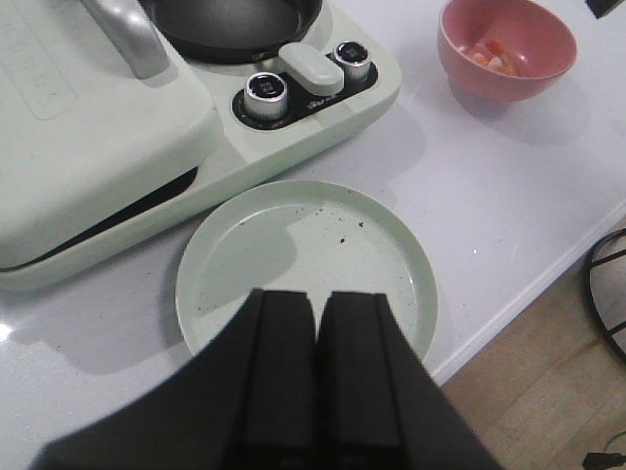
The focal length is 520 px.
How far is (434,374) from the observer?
0.368 metres

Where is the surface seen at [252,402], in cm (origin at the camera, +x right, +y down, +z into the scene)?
(-0.9, 2.5, 7.9)

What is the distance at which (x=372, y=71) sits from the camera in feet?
1.437

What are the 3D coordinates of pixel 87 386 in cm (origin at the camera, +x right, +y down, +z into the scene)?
(-14.4, 9.6, 33.9)

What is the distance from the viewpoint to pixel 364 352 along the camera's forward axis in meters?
0.092

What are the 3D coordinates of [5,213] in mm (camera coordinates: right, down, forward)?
(-166, -12, 284)

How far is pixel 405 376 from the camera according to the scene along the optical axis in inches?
3.39

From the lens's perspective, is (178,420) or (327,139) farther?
(327,139)

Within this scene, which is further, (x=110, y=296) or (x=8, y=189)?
(x=110, y=296)

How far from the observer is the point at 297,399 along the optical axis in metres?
0.081

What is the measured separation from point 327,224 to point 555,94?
0.309 m

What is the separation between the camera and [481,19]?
21.31 inches

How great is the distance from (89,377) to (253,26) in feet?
1.036

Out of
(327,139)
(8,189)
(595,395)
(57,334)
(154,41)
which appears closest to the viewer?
(8,189)

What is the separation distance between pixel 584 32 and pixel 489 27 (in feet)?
0.497

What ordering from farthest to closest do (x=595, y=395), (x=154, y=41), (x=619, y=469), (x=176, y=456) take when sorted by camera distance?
(x=595, y=395), (x=619, y=469), (x=154, y=41), (x=176, y=456)

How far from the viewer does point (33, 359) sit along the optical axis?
34.4 centimetres

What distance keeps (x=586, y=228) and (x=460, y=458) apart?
1.455 feet

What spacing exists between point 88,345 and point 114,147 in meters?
0.138

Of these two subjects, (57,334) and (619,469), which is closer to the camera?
(57,334)

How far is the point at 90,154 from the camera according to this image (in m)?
0.301

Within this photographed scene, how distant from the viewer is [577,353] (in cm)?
124.1
